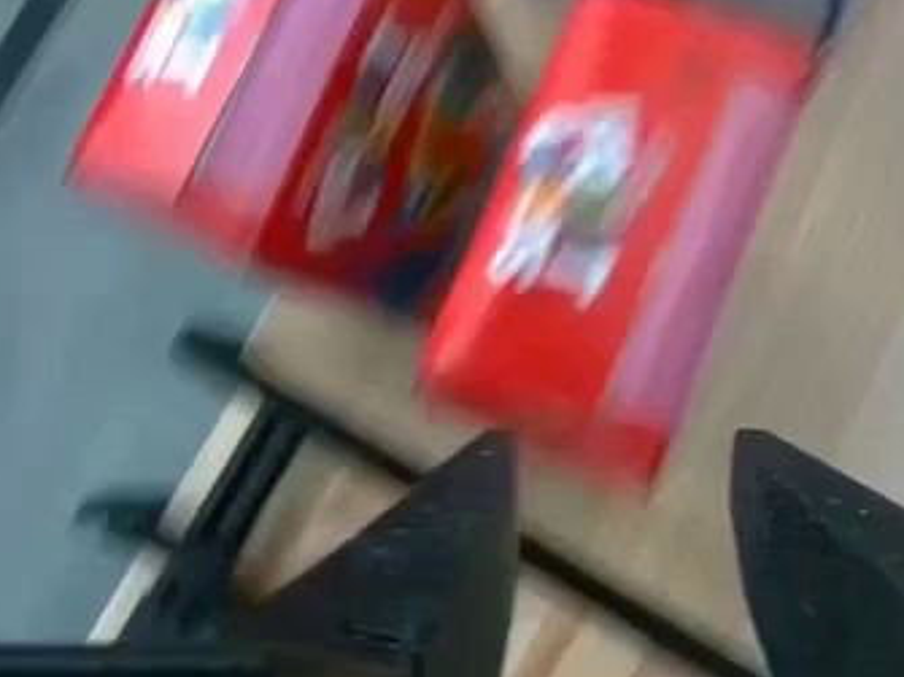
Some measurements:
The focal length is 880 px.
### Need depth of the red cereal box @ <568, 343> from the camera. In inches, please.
5.1

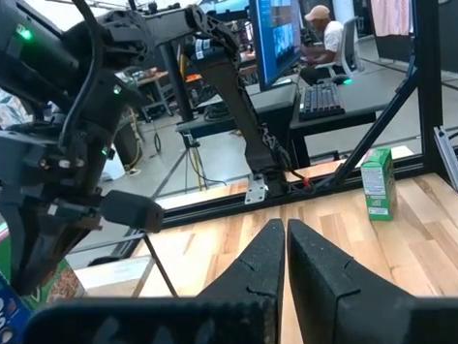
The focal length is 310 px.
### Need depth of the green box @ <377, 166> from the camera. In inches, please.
21.8

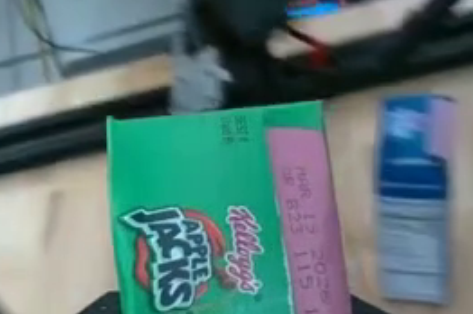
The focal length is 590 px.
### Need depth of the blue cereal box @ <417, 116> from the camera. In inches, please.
13.6

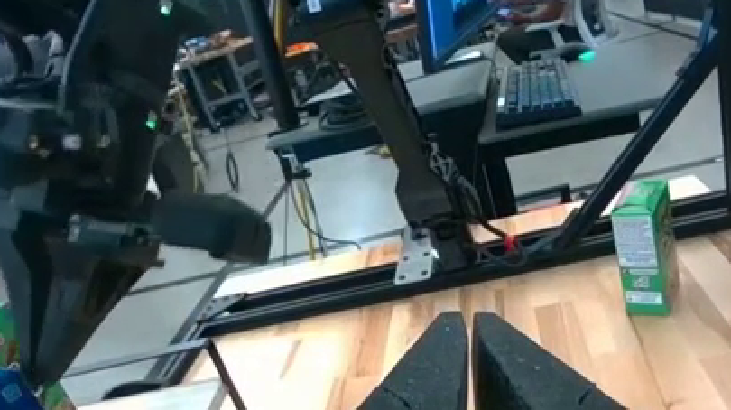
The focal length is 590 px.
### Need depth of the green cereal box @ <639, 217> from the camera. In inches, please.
21.9

